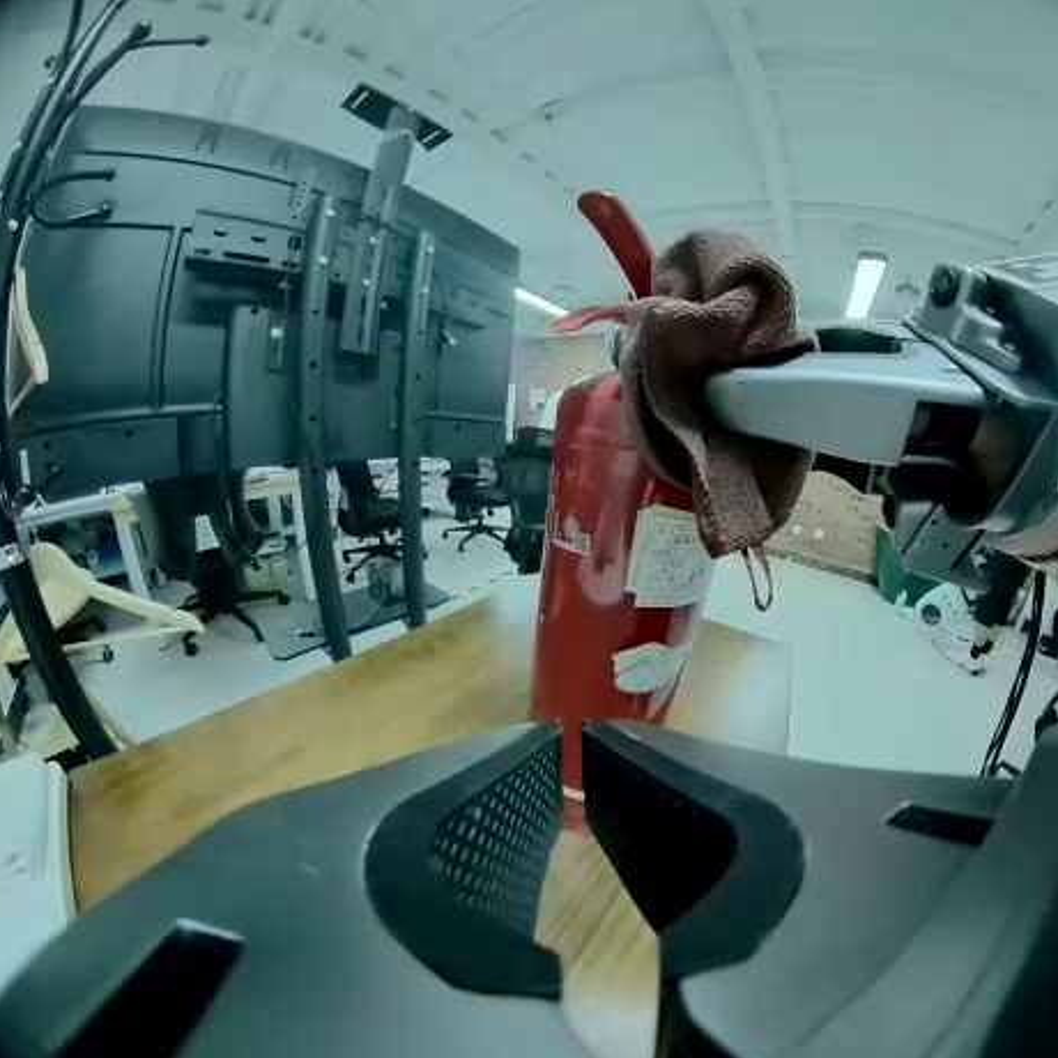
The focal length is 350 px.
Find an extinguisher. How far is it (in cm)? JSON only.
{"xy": [624, 571], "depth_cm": 19.5}
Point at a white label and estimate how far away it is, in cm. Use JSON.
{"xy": [670, 569], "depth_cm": 19.3}
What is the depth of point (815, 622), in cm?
226.6
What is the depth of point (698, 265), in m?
0.102
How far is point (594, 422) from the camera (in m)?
0.183
